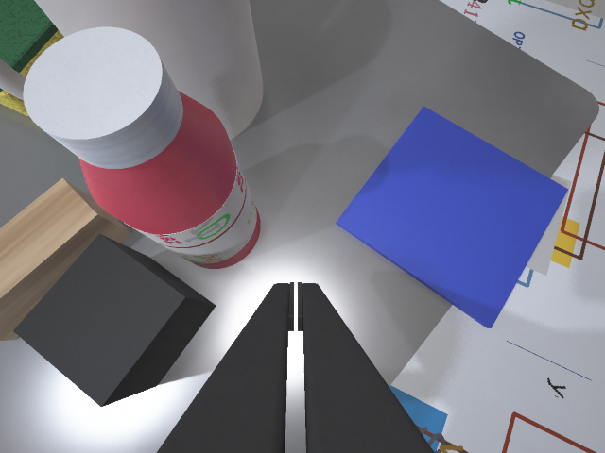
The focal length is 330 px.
1. For this image, determine the depth of the block at (46, 247).
5.5 inches
2. Report the depth value at the cube at (114, 322).
4.6 inches
3. What is the range offset of pixel (429, 0) behind the tile at (455, 214)?
2.0 inches
4. Depth reading at the bottle at (145, 144)?
3.0 inches
5. Looking at this photo, what's the depth of pixel (254, 242)?
6.6 inches
